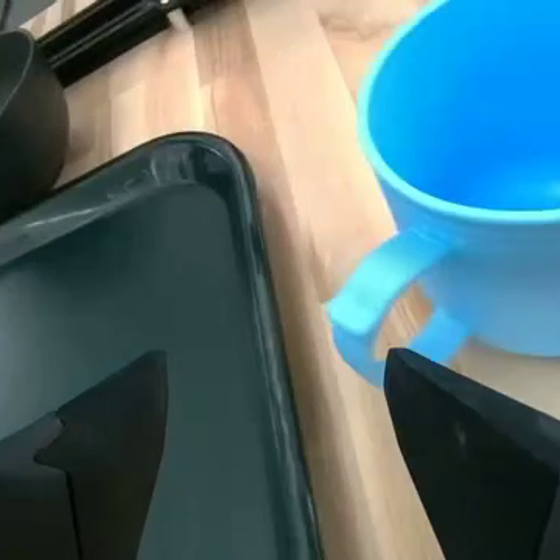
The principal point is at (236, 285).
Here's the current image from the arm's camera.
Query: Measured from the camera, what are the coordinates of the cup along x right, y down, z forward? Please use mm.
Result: 100, -58, 161
